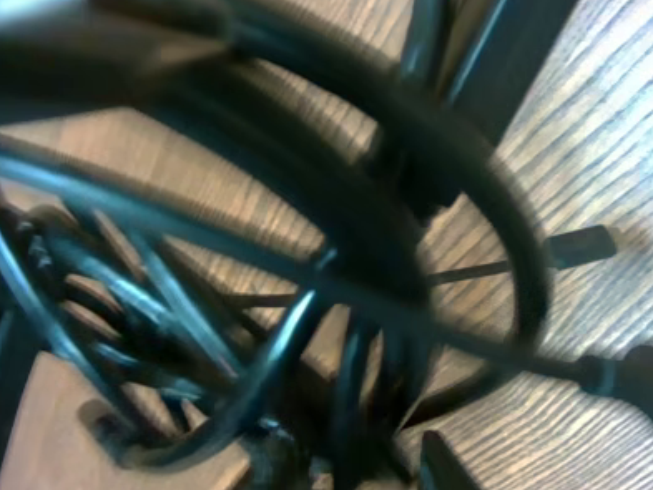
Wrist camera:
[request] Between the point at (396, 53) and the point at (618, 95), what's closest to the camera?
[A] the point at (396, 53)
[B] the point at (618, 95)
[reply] B
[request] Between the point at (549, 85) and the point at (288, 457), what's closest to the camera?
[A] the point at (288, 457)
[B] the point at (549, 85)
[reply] A
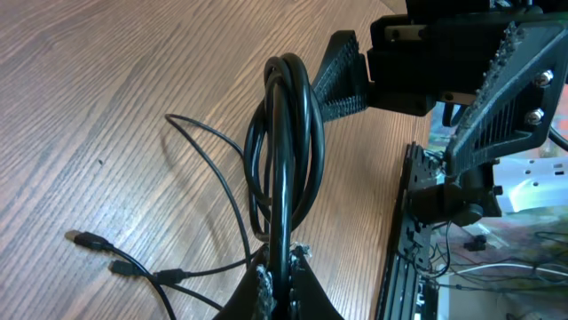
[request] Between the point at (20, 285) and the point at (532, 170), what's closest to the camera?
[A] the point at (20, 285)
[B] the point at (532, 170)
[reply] A
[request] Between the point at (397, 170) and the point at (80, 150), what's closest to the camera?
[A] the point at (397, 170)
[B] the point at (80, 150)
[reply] B
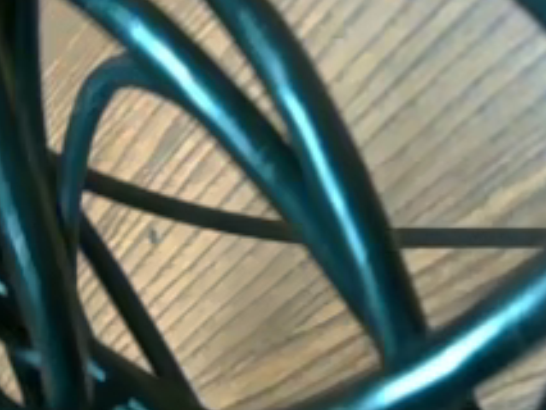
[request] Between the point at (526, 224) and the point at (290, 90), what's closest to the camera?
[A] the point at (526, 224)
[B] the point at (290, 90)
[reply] B
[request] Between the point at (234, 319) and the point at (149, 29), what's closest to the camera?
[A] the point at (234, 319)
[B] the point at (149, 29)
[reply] B
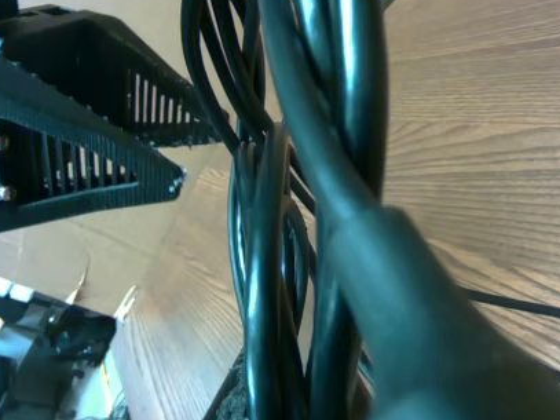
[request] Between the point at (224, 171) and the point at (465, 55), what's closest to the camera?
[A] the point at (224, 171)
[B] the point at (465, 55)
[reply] B
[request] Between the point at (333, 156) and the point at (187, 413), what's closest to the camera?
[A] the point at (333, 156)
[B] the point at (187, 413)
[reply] A
